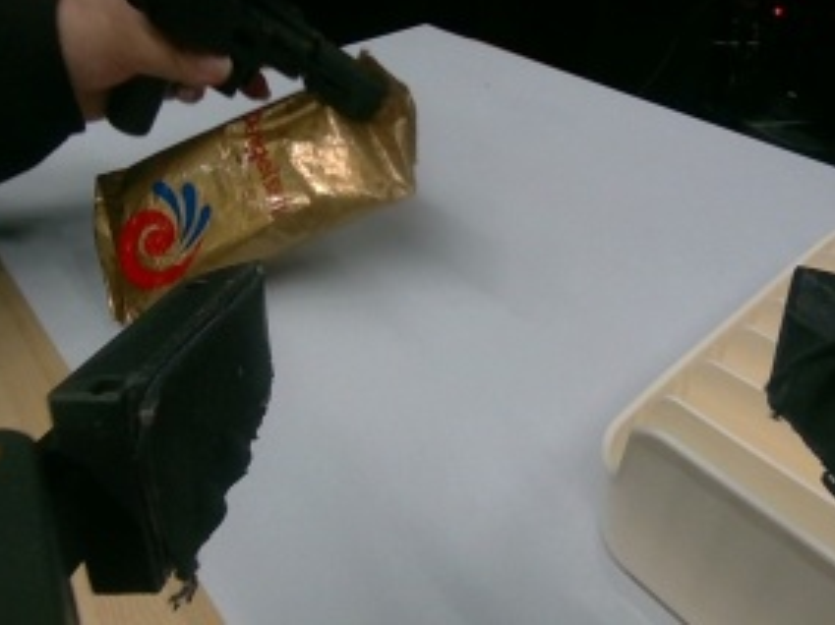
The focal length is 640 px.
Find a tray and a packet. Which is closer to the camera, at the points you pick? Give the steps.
Tray: at (733, 535), depth ≈ 17.0 cm
Packet: at (237, 193), depth ≈ 34.9 cm
Comparison: 17.0 < 34.9
Closer to the camera: tray
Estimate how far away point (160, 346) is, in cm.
6.9
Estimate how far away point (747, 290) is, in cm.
36.8
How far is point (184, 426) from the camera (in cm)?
6.9
